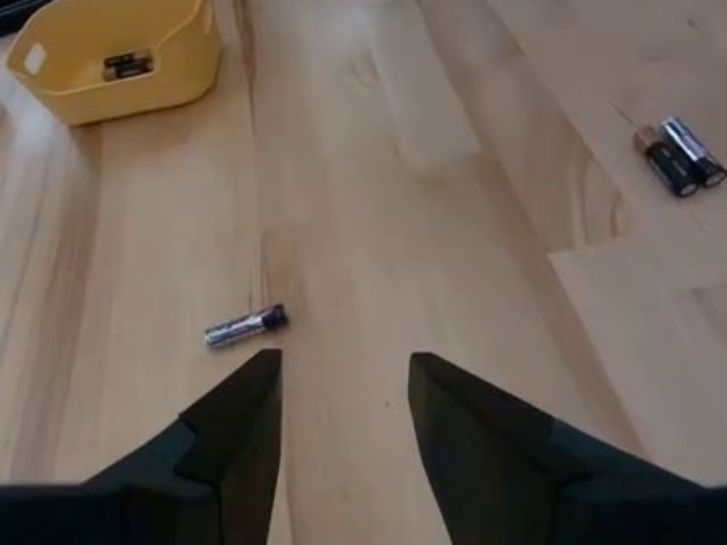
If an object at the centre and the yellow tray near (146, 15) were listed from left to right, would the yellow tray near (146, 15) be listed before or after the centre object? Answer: before
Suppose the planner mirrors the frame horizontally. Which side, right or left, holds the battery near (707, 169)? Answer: left
